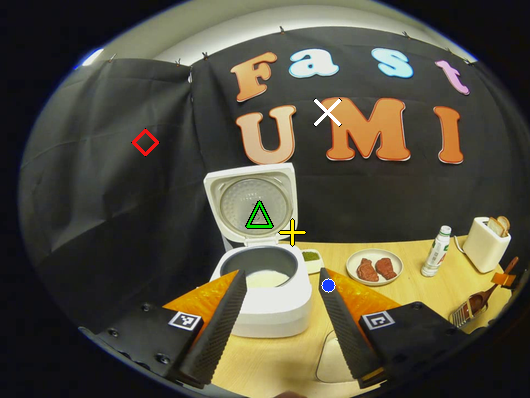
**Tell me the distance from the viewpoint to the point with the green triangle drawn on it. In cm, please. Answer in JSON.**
{"result_cm": 49}

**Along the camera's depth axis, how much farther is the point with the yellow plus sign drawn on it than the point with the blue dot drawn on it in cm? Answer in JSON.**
{"result_cm": 40}

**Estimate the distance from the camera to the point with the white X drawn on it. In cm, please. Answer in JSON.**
{"result_cm": 61}

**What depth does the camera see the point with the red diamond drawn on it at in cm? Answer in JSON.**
{"result_cm": 65}

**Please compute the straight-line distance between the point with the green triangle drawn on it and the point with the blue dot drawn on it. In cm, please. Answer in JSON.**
{"result_cm": 39}

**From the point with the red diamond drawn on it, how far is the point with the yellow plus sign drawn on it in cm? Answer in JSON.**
{"result_cm": 78}

